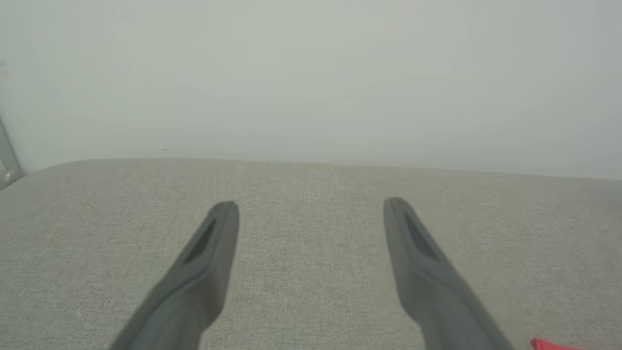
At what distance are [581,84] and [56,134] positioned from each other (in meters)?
0.903

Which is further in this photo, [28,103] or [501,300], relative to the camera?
[28,103]

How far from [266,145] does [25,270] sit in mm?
404

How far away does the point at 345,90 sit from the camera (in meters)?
0.602

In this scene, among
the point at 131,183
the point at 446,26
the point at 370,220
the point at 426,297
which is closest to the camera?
the point at 426,297

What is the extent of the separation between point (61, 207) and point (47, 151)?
37.3cm

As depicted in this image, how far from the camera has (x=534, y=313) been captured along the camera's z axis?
0.864 feet

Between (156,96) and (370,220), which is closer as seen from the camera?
(370,220)

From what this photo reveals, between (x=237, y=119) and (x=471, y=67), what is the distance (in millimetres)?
391

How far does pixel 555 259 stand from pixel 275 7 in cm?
48.1

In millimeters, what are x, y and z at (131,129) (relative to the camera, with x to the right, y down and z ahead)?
(-308, -78, 648)

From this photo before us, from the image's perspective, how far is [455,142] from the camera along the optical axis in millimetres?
638

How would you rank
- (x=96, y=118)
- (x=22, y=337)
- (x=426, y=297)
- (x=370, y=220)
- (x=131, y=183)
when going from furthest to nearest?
(x=96, y=118) → (x=131, y=183) → (x=370, y=220) → (x=22, y=337) → (x=426, y=297)

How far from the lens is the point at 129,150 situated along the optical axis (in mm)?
669

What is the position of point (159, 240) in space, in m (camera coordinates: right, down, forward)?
(-0.135, 0.058, 0.332)

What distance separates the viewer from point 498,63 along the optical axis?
22.62 inches

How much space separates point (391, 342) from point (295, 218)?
0.514 ft

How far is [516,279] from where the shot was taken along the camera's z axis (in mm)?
293

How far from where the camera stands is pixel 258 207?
0.381m

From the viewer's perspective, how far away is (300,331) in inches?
9.79

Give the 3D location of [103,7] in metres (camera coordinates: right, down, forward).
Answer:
(-0.306, -0.247, 0.556)

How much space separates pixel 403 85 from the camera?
595mm
